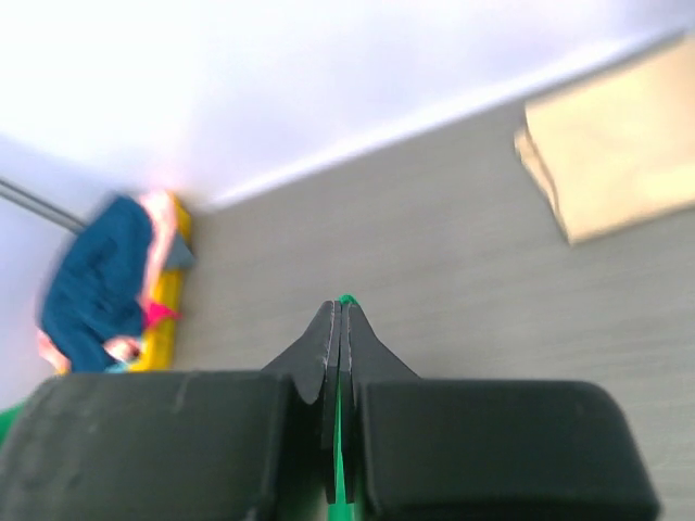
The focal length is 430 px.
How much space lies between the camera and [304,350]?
0.097 metres

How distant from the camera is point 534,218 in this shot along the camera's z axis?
1.810 feet

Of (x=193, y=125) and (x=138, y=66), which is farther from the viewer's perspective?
(x=193, y=125)

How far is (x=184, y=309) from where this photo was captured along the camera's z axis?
2.635 feet

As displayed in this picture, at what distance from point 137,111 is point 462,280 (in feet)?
1.901

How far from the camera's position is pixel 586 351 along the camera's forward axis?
18.09 inches

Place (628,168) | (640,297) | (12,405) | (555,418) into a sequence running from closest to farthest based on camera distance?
(555,418)
(640,297)
(628,168)
(12,405)

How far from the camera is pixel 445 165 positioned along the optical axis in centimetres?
65.8

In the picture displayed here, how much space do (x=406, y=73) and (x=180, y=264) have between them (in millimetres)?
540

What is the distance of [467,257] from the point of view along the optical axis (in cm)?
57.4

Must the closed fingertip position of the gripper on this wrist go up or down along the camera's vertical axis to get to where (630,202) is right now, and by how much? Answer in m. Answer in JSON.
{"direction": "up", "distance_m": 0.084}

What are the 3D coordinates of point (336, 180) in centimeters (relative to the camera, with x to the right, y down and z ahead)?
(-2.3, -14.1, 75.6)

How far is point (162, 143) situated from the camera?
2.483 ft

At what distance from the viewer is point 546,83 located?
637 mm

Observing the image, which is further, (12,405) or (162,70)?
(12,405)

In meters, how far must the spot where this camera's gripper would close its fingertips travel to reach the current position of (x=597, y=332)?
0.421

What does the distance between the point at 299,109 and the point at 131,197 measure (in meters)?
0.433

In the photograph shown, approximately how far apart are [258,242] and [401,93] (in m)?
0.357

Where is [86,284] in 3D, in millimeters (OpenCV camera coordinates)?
(-455, 43, 730)

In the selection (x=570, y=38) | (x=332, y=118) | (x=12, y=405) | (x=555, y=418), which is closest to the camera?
(x=555, y=418)

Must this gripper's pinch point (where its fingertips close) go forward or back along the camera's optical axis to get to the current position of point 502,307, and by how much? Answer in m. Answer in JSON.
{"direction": "forward", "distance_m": 0.374}

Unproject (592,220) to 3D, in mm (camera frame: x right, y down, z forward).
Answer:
(285, -46, 495)

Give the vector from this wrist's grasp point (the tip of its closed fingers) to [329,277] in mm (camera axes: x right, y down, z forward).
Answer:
(-28, 9, 522)

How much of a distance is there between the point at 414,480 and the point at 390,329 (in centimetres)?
56.0

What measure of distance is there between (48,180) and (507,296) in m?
0.879

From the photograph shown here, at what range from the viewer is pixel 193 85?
650 mm

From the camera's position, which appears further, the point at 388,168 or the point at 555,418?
the point at 388,168
